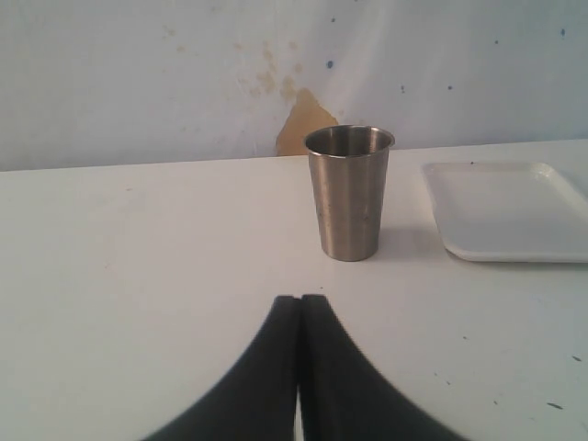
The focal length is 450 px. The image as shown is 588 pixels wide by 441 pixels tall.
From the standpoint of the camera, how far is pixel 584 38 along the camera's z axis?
0.69 meters

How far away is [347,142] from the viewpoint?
48.1 cm

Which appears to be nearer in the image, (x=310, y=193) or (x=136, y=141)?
(x=310, y=193)

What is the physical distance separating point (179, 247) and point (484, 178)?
41.6cm

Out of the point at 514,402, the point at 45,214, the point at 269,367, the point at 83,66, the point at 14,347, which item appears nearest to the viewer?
the point at 269,367

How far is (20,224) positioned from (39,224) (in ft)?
0.09

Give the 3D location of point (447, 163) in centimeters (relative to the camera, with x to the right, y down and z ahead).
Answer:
(22.5, -5.4, 65.7)

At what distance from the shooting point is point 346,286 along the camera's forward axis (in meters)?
0.44

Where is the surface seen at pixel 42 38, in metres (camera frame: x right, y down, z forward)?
(-0.380, -0.247, 0.696)

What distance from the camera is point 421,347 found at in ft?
1.19

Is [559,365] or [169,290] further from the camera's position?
[169,290]

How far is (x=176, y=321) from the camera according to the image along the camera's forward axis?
40.8cm

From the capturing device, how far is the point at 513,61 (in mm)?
707

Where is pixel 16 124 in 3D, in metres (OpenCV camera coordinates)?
(-0.462, -0.127, 0.764)

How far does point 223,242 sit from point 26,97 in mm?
467

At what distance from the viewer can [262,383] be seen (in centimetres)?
7.5

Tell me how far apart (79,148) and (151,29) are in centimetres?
24.6

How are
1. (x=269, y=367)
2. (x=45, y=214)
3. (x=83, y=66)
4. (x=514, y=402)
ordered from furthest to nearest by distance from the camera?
(x=83, y=66), (x=45, y=214), (x=514, y=402), (x=269, y=367)

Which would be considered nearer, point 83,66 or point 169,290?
point 169,290

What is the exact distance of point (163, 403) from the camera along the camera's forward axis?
331 millimetres

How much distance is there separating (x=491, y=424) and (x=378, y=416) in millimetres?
289

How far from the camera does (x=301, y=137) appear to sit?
30.37 inches

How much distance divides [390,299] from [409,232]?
0.12m
